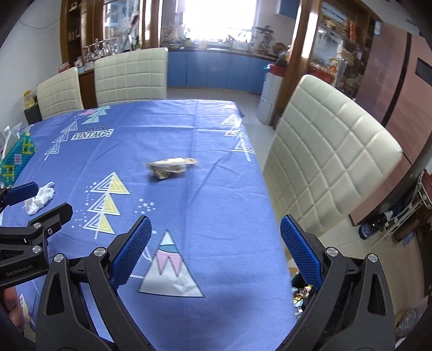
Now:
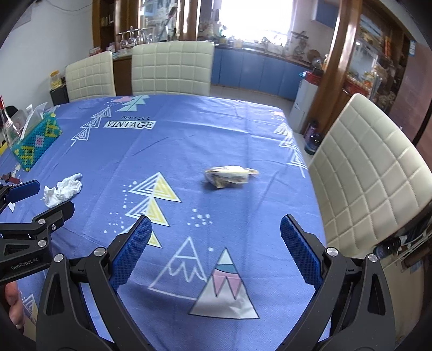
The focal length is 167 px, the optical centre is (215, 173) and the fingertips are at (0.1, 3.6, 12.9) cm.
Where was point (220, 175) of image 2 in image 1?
[158, 166]
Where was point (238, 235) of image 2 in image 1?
[178, 218]
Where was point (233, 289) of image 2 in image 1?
[175, 267]
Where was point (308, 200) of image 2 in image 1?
[253, 181]
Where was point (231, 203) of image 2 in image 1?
[173, 191]
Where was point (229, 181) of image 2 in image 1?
[169, 170]
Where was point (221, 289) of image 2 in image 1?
[164, 268]
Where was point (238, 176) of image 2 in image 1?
[175, 166]
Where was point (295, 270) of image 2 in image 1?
[239, 249]
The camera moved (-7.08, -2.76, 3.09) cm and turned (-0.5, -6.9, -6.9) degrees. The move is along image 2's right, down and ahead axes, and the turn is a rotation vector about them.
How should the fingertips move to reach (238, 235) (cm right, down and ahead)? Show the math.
Match in image 1: (178, 218)
Lens distortion: too large to triangulate
Depth ≈ 23.5 cm
Right of the camera ≈ 3.4 cm
Down from the camera ≈ 9.3 cm
From the fingertips = (right, down, depth) - fingertips = (3.4, 9.3, 23.5) - (0.1, 3.6, 12.9) = (3.3, 5.7, 10.6) cm
Would closing now pinch that exact spot? no
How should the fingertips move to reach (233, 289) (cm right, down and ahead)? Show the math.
Match in image 1: (175, 267)
Lens distortion: too large to triangulate
Depth ≈ 18.1 cm
Right of the camera ≈ 2.4 cm
Down from the camera ≈ 15.3 cm
From the fingertips = (right, down, depth) - fingertips = (2.4, 15.3, 18.1) - (0.1, 3.6, 12.9) = (2.3, 11.7, 5.2) cm
Would closing now pinch that exact spot? no
